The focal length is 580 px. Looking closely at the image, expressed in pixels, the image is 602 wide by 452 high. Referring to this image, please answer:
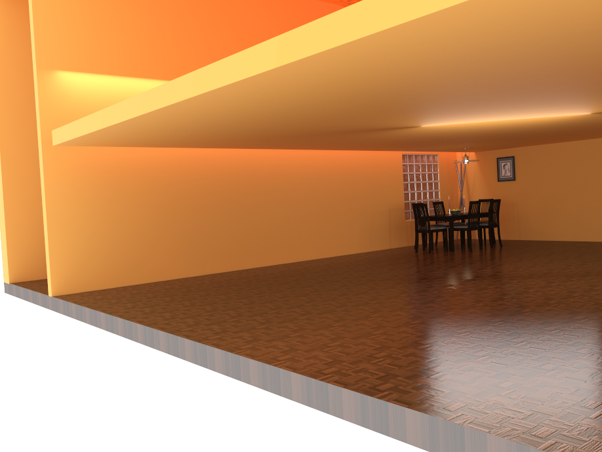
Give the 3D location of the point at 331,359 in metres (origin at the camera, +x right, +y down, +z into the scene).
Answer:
(0.18, 0.81, 3.52)

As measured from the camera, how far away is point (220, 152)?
825cm

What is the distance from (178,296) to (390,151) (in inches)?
220

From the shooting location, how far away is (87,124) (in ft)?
18.1

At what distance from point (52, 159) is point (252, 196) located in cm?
287

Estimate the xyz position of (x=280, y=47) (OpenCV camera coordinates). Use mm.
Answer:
(-114, -982, 3186)

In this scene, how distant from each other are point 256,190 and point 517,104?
4.35m

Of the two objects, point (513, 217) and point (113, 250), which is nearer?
point (113, 250)

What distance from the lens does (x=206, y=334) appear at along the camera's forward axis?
4364mm

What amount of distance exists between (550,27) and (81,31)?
5912 mm

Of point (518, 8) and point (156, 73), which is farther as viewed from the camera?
point (156, 73)

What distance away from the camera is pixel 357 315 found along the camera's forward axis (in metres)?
4.77

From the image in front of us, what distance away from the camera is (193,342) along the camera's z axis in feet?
13.8

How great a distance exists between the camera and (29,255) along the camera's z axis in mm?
8516

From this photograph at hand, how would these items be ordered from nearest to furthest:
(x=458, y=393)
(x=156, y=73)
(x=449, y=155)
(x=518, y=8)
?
(x=518, y=8)
(x=458, y=393)
(x=156, y=73)
(x=449, y=155)

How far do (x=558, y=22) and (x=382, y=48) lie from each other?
0.82m

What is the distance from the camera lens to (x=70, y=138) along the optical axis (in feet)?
19.4

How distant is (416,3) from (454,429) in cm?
181

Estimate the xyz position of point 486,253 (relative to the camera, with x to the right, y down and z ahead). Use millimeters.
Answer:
(2818, 419, 8874)

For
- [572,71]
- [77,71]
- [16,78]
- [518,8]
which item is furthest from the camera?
[16,78]

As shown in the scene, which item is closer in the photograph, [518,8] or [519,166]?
[518,8]

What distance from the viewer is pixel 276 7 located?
8.87 metres

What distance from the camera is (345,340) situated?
3.96m
